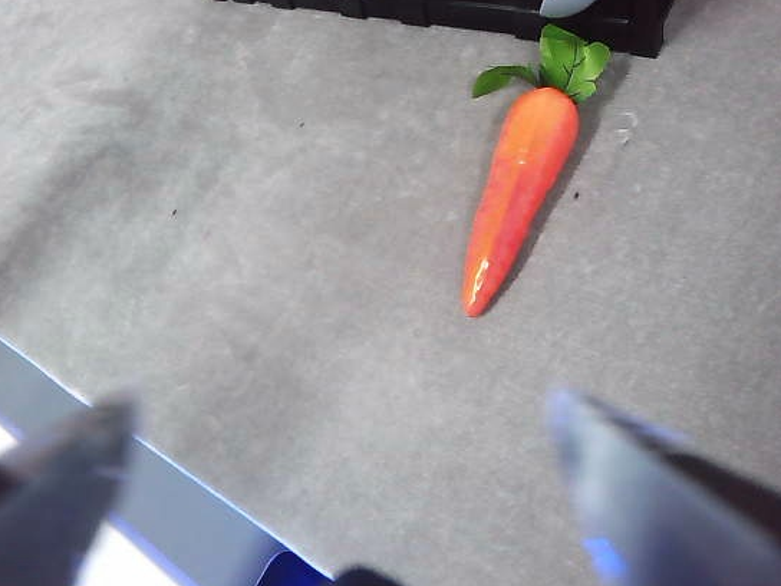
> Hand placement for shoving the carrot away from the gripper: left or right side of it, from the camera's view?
left
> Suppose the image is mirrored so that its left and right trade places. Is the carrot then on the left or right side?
left
